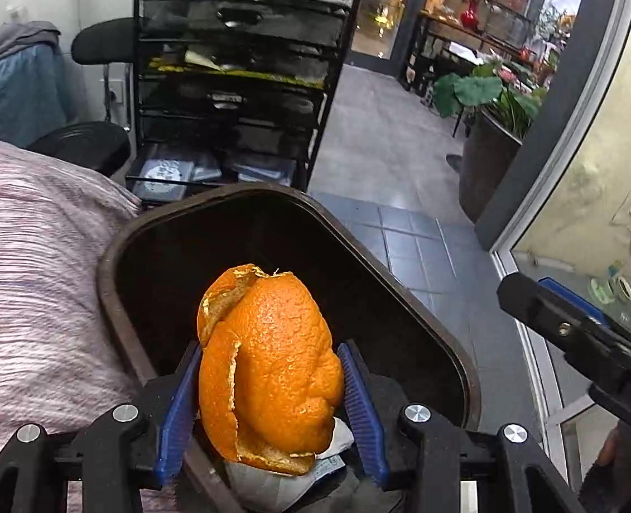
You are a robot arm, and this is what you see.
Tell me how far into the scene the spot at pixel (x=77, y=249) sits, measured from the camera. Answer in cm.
The spot at pixel (x=77, y=249) lies at roughly 20 cm from the camera.
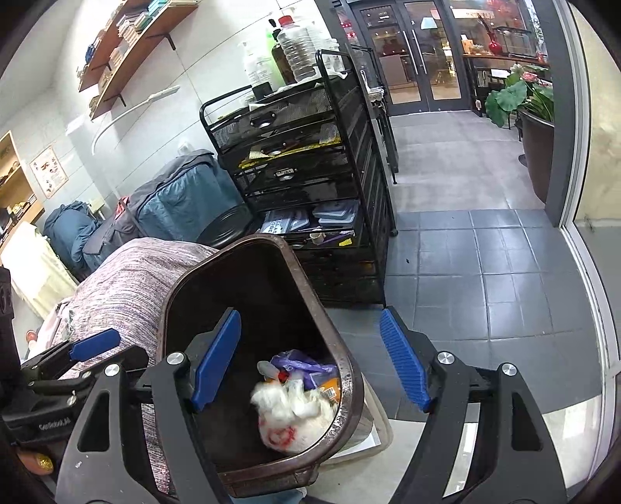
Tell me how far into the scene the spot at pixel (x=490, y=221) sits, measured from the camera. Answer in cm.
The spot at pixel (x=490, y=221) lies at roughly 101 cm from the camera.
